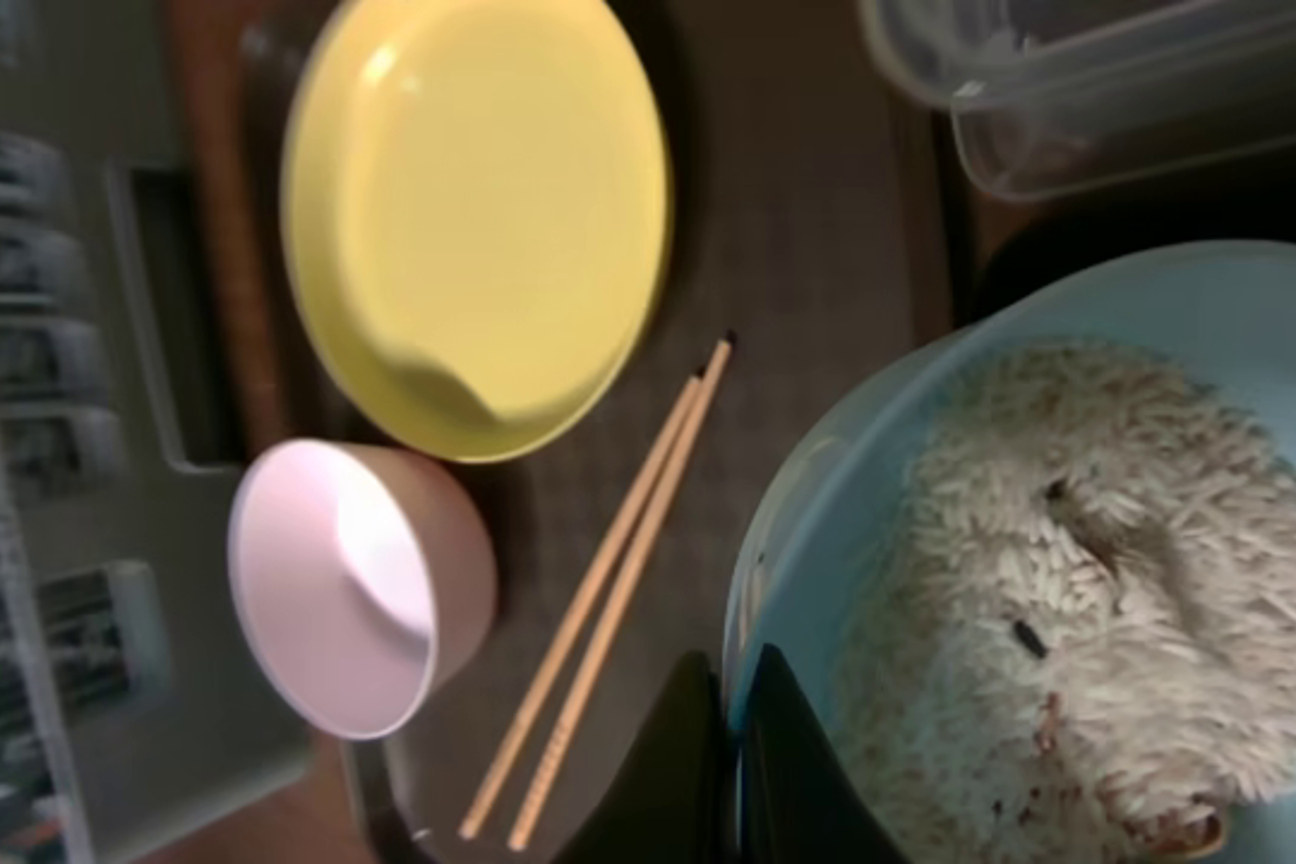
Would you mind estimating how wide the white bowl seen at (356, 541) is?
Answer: 11.6 cm
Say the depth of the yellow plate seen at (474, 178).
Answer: 29.9 cm
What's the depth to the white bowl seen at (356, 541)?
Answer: 35.2 cm
